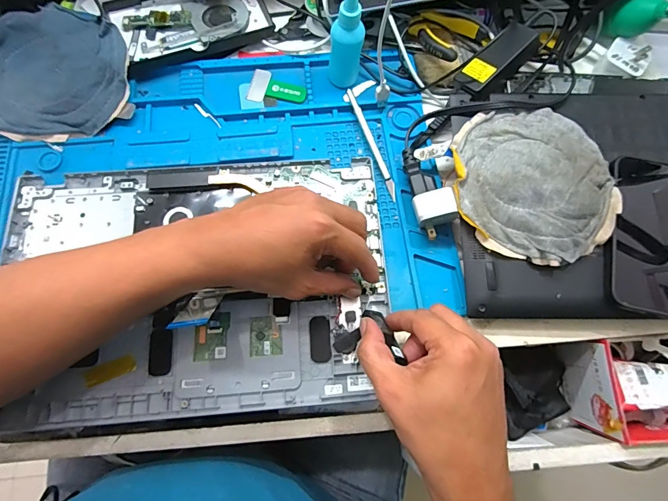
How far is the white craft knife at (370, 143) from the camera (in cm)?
41.8
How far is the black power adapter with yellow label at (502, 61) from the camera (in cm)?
42.3
